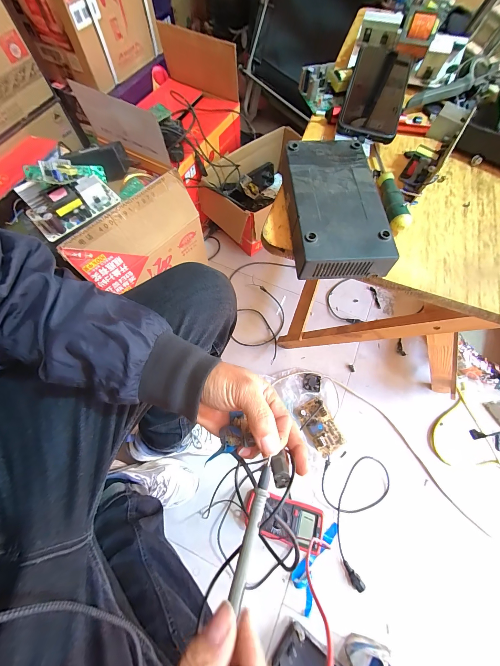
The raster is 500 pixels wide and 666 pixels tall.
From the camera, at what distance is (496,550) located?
62.8cm

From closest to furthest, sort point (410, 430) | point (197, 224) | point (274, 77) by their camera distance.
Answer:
point (197, 224) → point (410, 430) → point (274, 77)

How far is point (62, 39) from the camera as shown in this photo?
0.648m

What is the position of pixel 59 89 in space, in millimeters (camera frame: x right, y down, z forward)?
(-563, -721, 759)

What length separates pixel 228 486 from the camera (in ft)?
2.139

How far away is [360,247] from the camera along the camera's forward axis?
257 millimetres

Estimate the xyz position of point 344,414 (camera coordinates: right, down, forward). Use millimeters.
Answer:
(279, 240, 755)

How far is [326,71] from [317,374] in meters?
0.661

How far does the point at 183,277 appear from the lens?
13.48 inches

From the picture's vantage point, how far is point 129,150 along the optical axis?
72.3 cm

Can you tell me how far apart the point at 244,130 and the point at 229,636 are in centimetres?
146.2

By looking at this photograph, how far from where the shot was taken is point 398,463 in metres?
0.712

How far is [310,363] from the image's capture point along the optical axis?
815 millimetres

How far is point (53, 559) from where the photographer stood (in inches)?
10.43

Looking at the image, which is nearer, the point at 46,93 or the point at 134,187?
the point at 134,187

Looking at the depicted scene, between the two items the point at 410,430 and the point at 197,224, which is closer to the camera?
the point at 197,224

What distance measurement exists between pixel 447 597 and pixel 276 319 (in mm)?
801

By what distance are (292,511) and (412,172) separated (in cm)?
71.3

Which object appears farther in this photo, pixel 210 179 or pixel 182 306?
pixel 210 179

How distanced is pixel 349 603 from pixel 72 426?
73.5 cm

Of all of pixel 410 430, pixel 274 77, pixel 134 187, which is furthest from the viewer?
pixel 274 77

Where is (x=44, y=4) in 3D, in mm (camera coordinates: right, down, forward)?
(-477, -762, 596)

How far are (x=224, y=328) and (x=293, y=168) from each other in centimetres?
22.0
